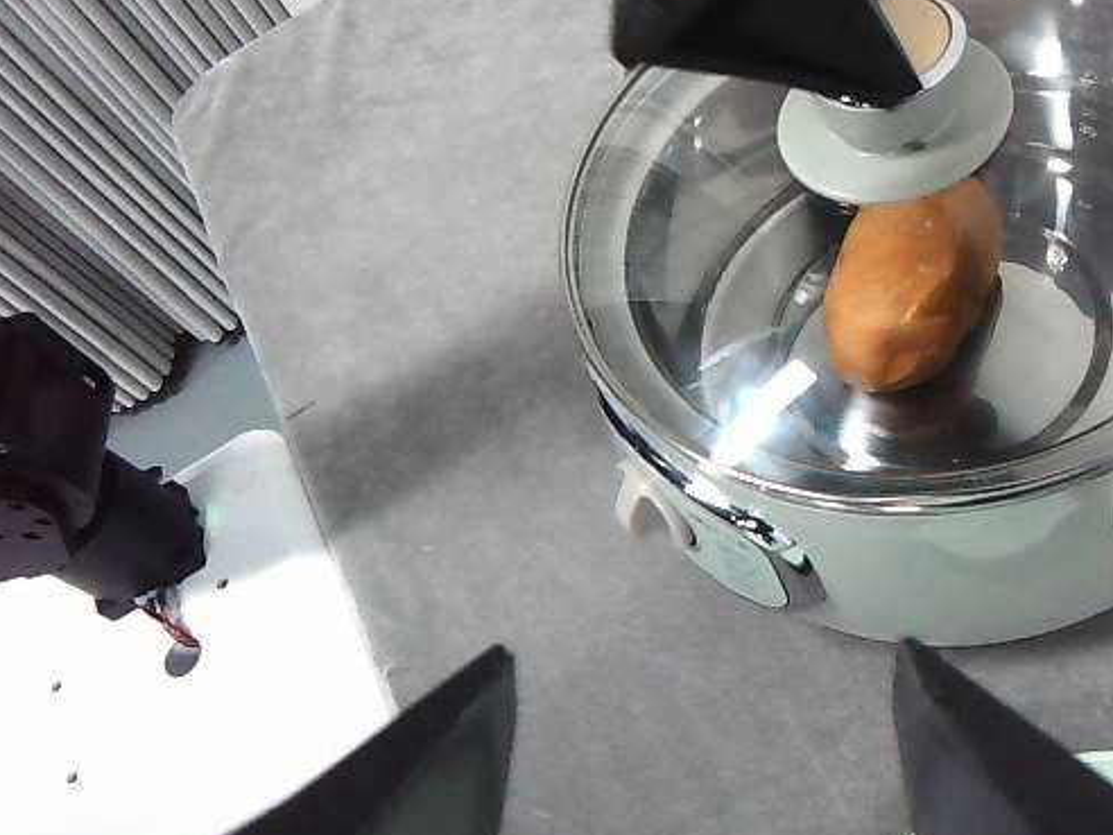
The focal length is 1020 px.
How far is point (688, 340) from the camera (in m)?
0.42
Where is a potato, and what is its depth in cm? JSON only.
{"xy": [915, 274], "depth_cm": 35.8}
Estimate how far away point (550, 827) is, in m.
0.40
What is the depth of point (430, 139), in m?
0.62
